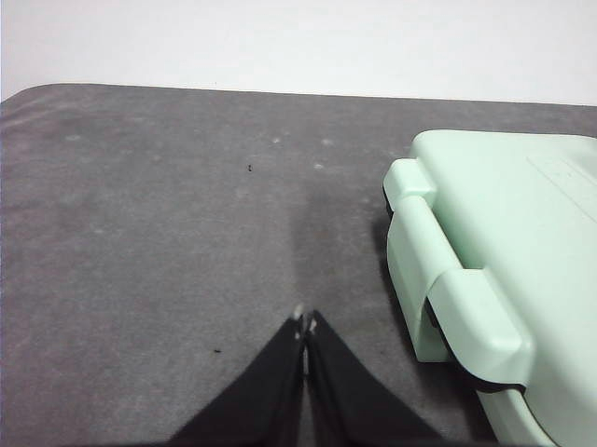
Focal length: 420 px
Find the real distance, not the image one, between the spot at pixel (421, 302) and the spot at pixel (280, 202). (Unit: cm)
20.6

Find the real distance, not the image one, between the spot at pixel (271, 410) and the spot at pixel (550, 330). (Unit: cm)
14.1

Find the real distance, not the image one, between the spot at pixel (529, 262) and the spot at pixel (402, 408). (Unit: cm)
15.5

